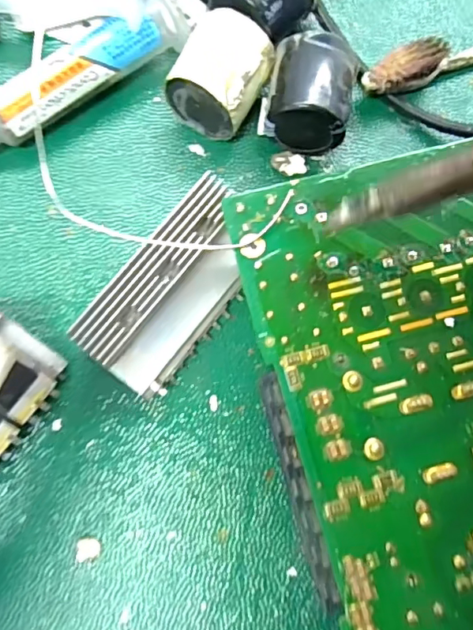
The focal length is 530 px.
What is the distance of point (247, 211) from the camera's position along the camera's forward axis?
167 mm

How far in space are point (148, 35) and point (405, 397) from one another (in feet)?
0.513

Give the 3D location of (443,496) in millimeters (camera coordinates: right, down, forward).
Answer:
(57, 50, 146)

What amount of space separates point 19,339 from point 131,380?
37 mm

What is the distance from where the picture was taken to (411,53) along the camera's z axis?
0.202 meters

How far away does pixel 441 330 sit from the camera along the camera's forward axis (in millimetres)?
157

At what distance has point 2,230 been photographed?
19.5cm

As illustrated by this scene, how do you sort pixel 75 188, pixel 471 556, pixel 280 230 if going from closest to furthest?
pixel 471 556
pixel 280 230
pixel 75 188

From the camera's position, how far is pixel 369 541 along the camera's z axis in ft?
0.467

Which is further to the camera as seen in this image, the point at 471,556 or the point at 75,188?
the point at 75,188

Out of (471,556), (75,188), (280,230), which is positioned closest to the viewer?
(471,556)

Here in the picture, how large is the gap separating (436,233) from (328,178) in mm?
38

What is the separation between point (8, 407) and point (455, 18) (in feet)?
0.769

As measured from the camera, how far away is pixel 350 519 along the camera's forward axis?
144 millimetres

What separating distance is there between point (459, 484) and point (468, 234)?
75mm

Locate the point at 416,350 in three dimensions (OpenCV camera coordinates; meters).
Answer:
(0.053, 0.010, 0.156)

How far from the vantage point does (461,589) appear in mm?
139

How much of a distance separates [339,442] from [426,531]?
33mm

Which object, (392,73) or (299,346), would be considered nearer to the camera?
(299,346)

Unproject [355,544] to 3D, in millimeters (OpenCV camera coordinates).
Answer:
(32, 62, 142)

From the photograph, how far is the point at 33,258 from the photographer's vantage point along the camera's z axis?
0.634 feet

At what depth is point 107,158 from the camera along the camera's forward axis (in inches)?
8.11

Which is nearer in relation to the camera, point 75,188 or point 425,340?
point 425,340
